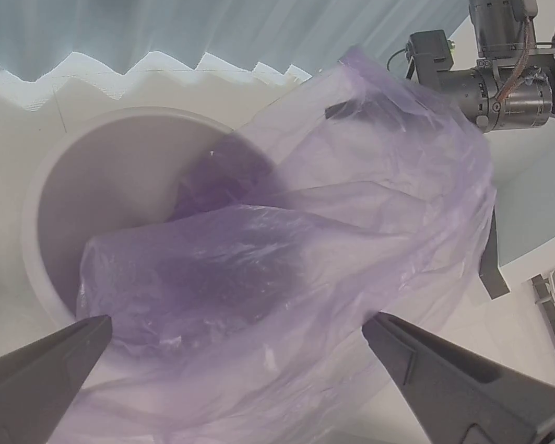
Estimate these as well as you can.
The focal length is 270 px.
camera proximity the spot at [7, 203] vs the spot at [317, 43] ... the spot at [7, 203]
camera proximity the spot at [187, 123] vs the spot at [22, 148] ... the spot at [187, 123]
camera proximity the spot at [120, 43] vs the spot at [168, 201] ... the spot at [168, 201]
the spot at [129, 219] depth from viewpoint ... 32.7 centimeters
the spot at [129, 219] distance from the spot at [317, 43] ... 95.9 centimeters
